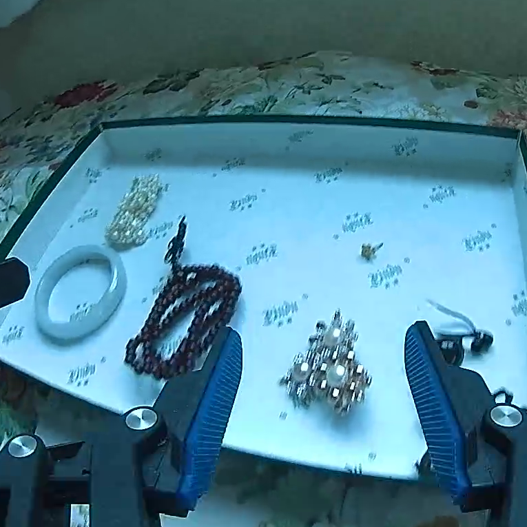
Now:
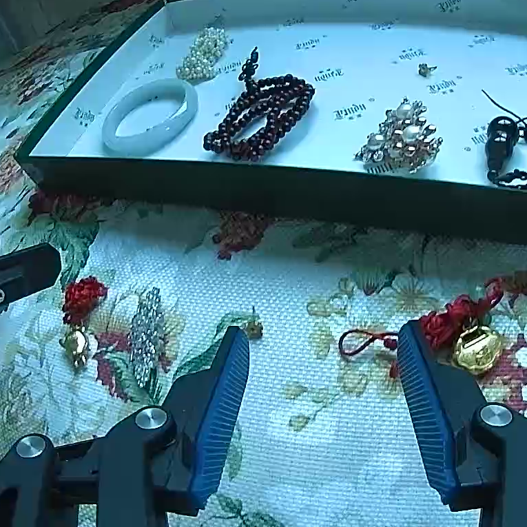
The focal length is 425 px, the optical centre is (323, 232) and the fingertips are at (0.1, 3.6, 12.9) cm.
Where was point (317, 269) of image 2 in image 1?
[238, 510]
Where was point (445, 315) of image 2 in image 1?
out of view
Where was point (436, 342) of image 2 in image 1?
out of view
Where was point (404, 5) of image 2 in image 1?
[354, 147]
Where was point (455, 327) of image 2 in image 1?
out of view
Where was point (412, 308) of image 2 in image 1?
out of view
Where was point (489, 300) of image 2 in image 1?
out of view
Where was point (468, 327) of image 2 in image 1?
out of view
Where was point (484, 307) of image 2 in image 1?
out of view
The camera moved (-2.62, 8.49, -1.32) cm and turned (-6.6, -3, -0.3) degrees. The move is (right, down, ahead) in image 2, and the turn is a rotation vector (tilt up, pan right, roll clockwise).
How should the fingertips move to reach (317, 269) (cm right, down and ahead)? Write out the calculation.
Same point in image 1: (238, 510)
Lens distortion: too large to triangulate
Depth by eye: about 17.8 cm
Right of the camera = (x - centre x) * depth / focal length = (317 - 323) * 17.8 / 425 = -0.3 cm
Down from the camera = (y - centre y) * depth / focal length = (269 - 232) * 17.8 / 425 = 1.5 cm
From the fingertips = (right, down, depth) - fingertips = (-0.3, 1.5, 17.8) - (0.1, 3.6, 12.9) = (-0.4, -2.1, 4.9) cm
Would closing now pinch that exact spot? no
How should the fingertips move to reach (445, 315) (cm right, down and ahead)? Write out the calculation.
Same point in image 1: out of view, so can't triangulate
Depth by eye: about 14.8 cm
Right of the camera: about 4.4 cm
Down from the camera: about 3.1 cm
From the fingertips = (right, down, depth) - fingertips = (4.4, 3.1, 14.8) - (0.1, 3.6, 12.9) = (4.3, -0.5, 1.9) cm
Would closing now pinch that exact spot? no
